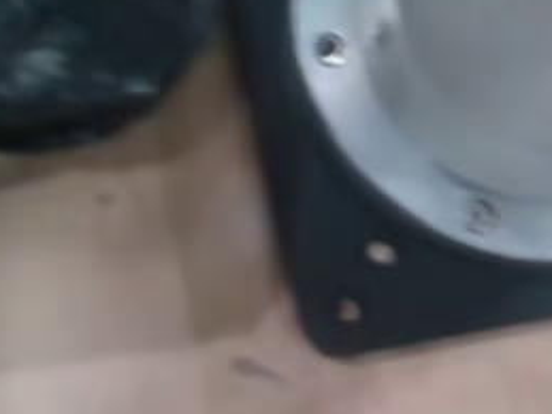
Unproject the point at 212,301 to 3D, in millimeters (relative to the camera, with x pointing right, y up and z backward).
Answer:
(-15, -23, -312)

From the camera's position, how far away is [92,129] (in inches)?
9.17

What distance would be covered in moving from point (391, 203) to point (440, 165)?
0.015 metres

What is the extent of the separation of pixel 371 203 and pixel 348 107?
0.080 ft

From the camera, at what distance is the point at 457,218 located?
30.9 cm

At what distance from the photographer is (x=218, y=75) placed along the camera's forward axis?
0.325 m

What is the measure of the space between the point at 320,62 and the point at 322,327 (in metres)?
0.064

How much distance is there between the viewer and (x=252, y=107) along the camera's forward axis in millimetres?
321

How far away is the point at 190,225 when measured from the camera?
0.316 metres

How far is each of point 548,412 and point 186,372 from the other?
9.0cm

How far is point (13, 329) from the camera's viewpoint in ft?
0.997

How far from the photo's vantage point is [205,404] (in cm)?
30.6

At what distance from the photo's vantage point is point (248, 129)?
12.73 inches

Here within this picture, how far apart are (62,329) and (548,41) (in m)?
0.135

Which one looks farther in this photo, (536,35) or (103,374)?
(103,374)

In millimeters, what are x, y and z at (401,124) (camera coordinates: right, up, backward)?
(30, 20, -310)

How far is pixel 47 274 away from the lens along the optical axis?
308 millimetres

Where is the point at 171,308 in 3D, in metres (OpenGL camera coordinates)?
(-0.025, -0.024, -0.310)

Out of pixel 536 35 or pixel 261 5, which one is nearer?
pixel 536 35

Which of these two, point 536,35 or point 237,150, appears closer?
point 536,35

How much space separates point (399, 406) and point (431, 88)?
0.259 feet
